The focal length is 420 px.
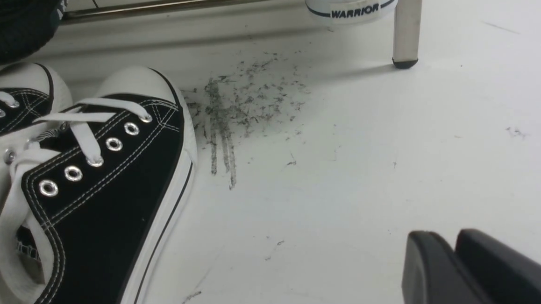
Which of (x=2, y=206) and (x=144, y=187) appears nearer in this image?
(x=2, y=206)

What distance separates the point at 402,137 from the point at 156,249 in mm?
193

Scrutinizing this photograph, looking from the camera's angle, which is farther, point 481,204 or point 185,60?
point 185,60

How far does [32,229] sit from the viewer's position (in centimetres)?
22.3

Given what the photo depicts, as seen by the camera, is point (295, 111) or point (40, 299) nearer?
point (40, 299)

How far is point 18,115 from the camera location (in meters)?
0.33

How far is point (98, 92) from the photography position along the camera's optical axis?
1.092ft

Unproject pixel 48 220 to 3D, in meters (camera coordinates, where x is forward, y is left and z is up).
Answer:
(0.219, 0.114, -0.035)

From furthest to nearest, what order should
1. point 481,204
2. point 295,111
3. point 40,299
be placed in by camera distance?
point 295,111, point 481,204, point 40,299

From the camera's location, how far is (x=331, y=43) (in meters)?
0.43

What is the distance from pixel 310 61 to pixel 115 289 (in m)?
0.28

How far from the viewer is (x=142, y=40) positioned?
50.3 centimetres

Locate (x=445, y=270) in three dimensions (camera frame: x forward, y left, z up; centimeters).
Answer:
(9.2, -3.8, -2.6)

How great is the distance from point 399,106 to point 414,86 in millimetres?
31

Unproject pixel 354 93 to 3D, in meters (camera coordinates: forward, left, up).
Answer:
(0.368, -0.073, 0.051)

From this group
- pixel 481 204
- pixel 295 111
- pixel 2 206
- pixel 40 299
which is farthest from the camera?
pixel 295 111

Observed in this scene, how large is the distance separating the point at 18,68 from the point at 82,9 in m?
0.10

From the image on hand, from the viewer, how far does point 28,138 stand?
24.7cm

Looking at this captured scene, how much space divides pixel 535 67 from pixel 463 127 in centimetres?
10.2

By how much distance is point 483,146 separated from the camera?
11.83 inches

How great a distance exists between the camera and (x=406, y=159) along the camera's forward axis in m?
0.30

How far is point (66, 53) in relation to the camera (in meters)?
0.51

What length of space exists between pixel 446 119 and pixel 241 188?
0.544 ft
